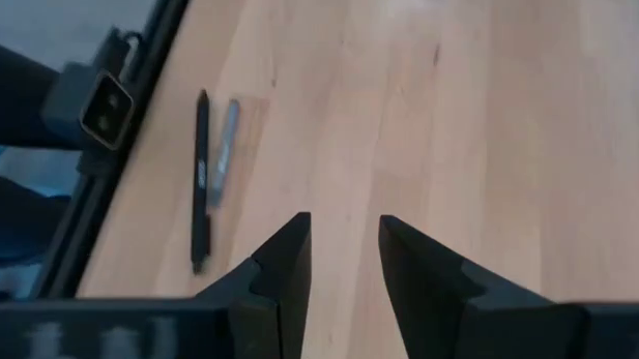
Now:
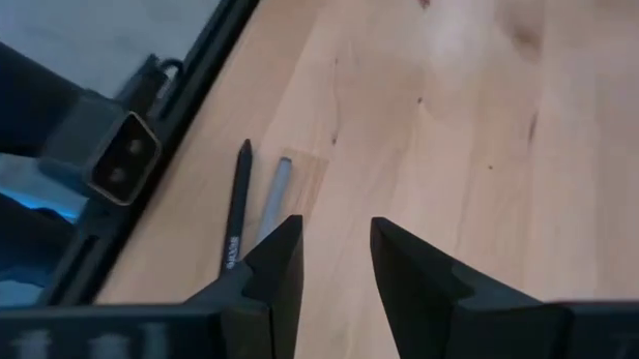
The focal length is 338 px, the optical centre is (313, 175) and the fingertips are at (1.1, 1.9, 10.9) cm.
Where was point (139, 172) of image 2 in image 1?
[119, 122]
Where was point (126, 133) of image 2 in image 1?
[105, 90]
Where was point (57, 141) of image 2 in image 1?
[53, 98]
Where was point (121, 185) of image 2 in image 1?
[108, 132]
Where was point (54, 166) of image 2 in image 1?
[54, 119]
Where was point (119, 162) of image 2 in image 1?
[103, 112]
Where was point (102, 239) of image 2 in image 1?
[99, 179]
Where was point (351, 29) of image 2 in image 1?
out of view
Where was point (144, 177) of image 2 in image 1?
[124, 128]
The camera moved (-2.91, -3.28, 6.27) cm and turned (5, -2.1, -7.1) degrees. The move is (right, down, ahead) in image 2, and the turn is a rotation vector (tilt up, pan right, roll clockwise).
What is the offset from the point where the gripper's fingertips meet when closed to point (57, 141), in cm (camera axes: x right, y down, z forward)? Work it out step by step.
Same point in image 1: (53, 98)
Lens distortion: small
Without the rotation = (53, 98) rotated by (-5, 2.1, 7.1) degrees = (86, 101)
Shift in y = 101 - 141 = -40 px
Pixels from centre = 101 - 175 = -74 px
Depth = (focal length * move down - pixels from centre * move ahead) / shift = (338 * (-3.28) - (-74) * 6.27) / (-40) = (-1108.64 - (-463.98)) / (-40) = -644.66 / (-40) = 16.1 cm
Right of the camera ~ -12.4 cm
Down from the camera ~ -1.7 cm
From the fingertips = (right, down, depth) - fingertips = (-12.4, -1.7, 16.1) - (1.1, 1.9, 10.9) = (-13.5, -3.6, 5.2) cm
Between the fingers? no
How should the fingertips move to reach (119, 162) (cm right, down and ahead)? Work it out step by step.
Same point in image 1: (103, 112)
Lens distortion: small
Without the rotation = (103, 112) rotated by (-5, 2.1, 7.1) degrees = (130, 119)
Shift in y = 119 - 162 = -43 px
Pixels from centre = 119 - 175 = -56 px
Depth = (focal length * move down - pixels from centre * move ahead) / shift = (338 * (-3.28) - (-56) * 6.27) / (-43) = (-1108.64 - (-351.12)) / (-43) = -757.52 / (-43) = 17.6 cm
Right of the camera = (x - centre x) * depth / focal length = (119 - 313) * 17.6 / 338 = -10.1 cm
Down from the camera = (y - centre y) * depth / focal length = (162 - 175) * 17.6 / 338 = -0.7 cm
From the fingertips = (right, down, depth) - fingertips = (-10.1, -0.7, 17.6) - (1.1, 1.9, 10.9) = (-11.2, -2.6, 6.7) cm
Between the fingers? no
